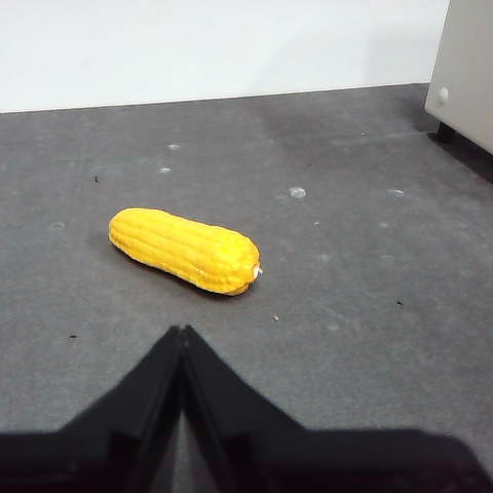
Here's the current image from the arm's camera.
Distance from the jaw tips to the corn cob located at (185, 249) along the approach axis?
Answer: 19.5 centimetres
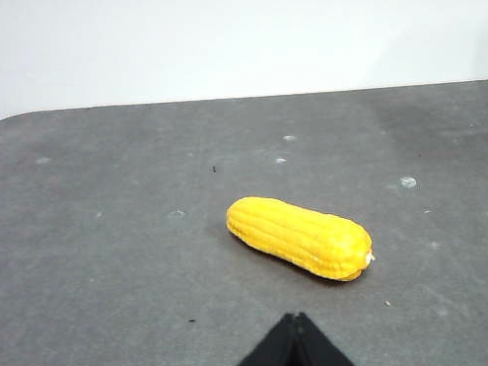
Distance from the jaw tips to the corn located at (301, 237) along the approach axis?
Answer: 19.4 centimetres
